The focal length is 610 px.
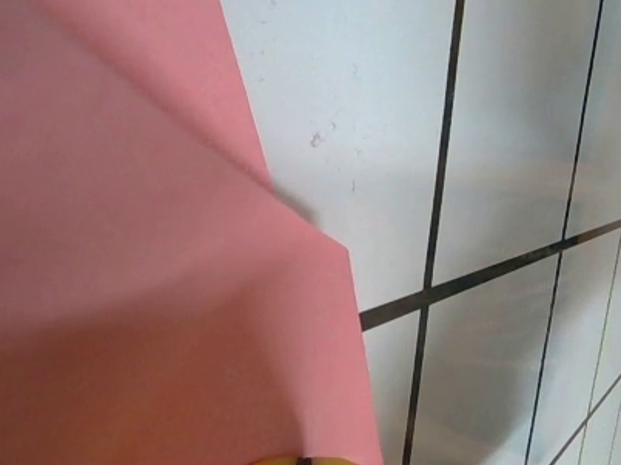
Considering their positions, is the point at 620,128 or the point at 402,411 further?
the point at 620,128

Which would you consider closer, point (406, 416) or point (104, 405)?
point (104, 405)

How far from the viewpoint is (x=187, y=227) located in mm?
69

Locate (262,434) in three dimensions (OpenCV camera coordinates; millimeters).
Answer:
(-7, 28, 84)

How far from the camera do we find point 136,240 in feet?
0.208

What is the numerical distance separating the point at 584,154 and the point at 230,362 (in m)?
0.176

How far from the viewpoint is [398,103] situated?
108 mm

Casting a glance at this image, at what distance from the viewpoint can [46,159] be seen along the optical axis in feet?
0.180

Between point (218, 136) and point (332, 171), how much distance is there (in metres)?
0.028

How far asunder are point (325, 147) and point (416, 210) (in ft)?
0.110

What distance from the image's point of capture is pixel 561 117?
7.24 inches

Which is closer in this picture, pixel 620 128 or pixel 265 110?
pixel 265 110

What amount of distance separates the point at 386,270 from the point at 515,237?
0.069 meters

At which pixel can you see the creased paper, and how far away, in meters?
(36,199), 0.054 meters

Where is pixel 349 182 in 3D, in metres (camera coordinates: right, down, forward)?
(0.006, -0.008, 0.100)

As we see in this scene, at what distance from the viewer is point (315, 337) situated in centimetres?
9.0

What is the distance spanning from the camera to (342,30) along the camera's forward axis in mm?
92

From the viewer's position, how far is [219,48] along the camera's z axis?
70 mm
